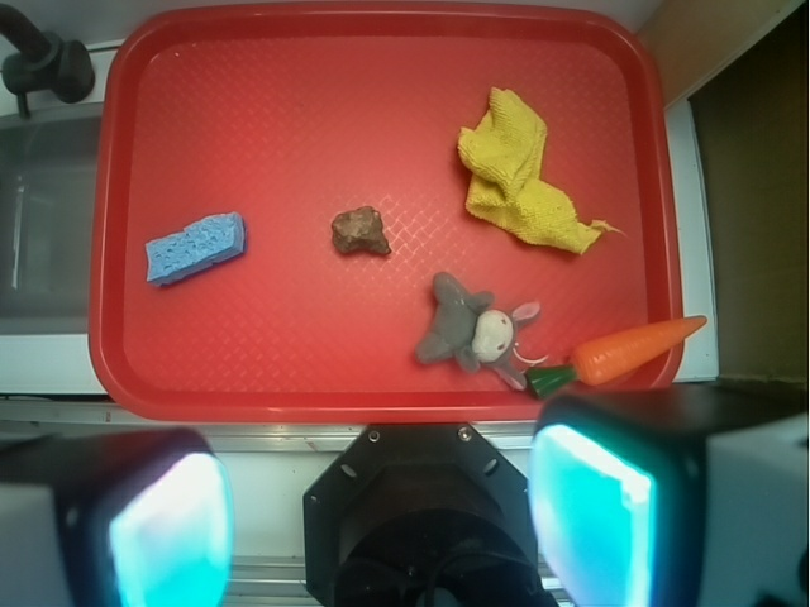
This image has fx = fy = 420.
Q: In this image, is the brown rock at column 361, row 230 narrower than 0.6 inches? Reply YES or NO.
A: NO
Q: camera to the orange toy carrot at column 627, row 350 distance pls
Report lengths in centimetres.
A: 27.2 centimetres.
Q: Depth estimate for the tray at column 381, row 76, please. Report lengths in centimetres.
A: Estimated at 30.5 centimetres.
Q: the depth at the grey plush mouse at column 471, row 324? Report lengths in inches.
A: Approximately 10.4 inches.
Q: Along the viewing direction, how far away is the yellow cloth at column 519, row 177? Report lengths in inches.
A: Roughly 10.4 inches.
